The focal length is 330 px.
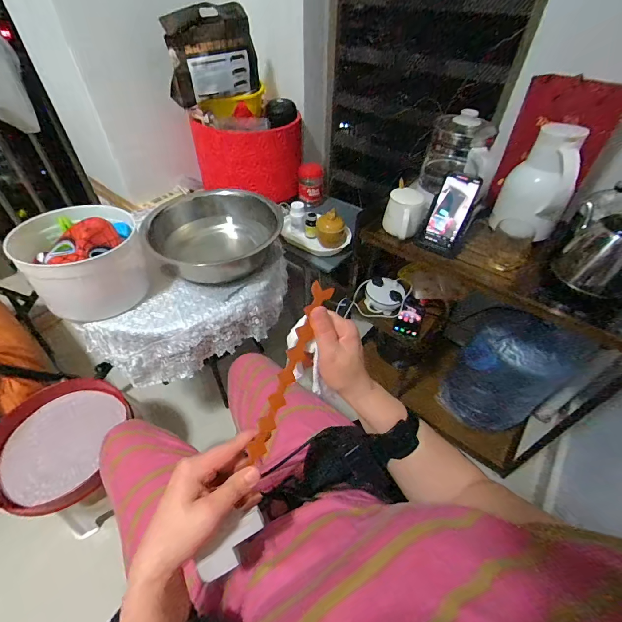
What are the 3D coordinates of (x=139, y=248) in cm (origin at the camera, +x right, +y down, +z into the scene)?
(-39.9, -14.5, 76.8)

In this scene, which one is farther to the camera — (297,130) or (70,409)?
(297,130)

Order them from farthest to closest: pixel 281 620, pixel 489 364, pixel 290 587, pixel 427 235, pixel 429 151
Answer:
pixel 489 364 → pixel 429 151 → pixel 427 235 → pixel 290 587 → pixel 281 620

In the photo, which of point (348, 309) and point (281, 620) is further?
point (348, 309)

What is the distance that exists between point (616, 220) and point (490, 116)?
65.2cm

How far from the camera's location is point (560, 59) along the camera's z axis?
2.651 ft

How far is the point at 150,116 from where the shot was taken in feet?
3.85

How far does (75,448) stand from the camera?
0.86m

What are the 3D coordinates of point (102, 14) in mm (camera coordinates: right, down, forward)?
(-592, -842, 942)

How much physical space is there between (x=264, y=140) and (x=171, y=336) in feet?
2.54

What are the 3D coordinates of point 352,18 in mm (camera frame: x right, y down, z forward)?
(150, -1046, 1184)

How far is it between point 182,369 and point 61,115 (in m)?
1.14

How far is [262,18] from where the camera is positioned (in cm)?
121.0

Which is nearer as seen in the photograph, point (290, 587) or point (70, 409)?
point (290, 587)

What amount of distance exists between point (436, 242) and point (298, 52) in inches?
37.54

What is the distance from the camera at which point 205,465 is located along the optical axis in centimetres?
31.1

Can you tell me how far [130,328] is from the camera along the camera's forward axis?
0.73 metres

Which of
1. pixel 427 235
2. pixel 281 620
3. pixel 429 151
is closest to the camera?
pixel 281 620

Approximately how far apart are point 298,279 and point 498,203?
2.000 ft

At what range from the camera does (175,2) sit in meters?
1.05

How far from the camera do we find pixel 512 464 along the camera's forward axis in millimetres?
1128

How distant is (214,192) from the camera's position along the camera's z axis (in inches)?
34.60

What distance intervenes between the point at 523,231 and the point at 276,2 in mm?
1138
